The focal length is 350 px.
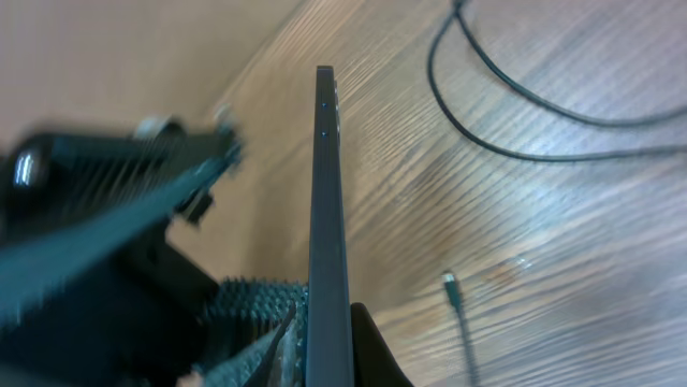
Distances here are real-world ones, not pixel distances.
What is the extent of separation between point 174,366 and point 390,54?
1.084 feet

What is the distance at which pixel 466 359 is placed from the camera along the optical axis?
11.38 inches

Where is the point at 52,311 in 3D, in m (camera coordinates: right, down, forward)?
(-0.097, 0.040, 0.116)

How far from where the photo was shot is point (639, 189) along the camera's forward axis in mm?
242

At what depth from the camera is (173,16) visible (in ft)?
1.272

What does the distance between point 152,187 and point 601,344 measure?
300mm

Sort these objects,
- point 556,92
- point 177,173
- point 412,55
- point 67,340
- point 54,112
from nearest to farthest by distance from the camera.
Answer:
point 177,173, point 67,340, point 556,92, point 412,55, point 54,112

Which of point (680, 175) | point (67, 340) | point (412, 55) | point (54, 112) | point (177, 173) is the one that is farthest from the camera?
point (54, 112)

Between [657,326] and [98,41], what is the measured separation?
1.824 feet

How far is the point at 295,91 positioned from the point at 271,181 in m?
0.114

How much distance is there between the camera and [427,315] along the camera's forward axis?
31.0 cm

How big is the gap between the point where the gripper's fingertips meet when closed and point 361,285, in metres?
0.263

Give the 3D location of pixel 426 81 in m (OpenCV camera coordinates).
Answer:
(0.084, -0.108, 0.338)

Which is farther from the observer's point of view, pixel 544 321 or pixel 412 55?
pixel 412 55

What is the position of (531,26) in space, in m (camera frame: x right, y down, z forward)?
(0.162, -0.140, 0.292)

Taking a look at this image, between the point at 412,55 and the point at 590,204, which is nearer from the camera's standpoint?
the point at 590,204

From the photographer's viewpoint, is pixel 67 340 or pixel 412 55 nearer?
pixel 67 340

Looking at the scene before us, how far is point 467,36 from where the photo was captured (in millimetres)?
321

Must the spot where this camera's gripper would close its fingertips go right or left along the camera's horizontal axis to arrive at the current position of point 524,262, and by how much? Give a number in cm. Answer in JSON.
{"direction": "right", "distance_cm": 14.6}

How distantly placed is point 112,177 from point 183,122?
1.537 ft

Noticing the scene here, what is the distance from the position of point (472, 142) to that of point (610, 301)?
155mm

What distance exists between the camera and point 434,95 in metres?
0.332

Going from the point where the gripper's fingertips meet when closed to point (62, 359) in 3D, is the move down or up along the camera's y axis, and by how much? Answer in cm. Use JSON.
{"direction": "down", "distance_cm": 2.0}

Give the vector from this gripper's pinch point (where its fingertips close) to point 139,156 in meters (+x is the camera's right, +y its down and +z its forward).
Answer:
(-0.056, -0.045, 0.001)

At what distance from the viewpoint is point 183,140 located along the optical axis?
95 mm

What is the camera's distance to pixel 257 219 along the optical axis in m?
0.438

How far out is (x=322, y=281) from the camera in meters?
0.077
